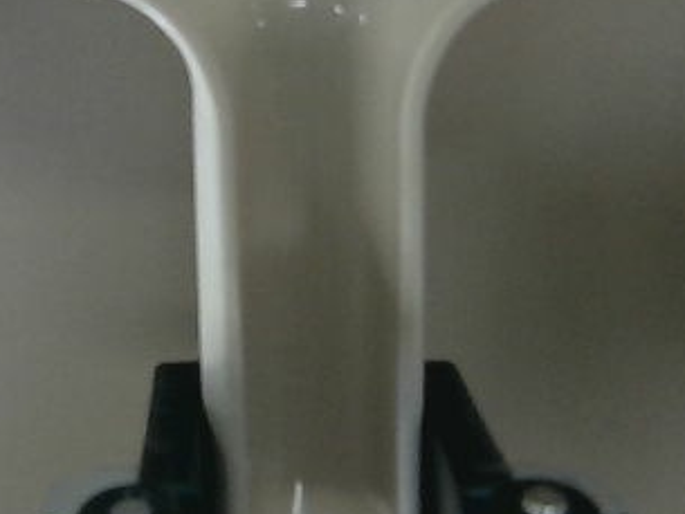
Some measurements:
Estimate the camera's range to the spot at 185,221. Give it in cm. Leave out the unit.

27.2

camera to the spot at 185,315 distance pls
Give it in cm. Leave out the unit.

27.6

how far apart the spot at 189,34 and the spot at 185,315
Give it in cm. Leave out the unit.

14.0

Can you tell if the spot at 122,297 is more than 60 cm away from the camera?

No

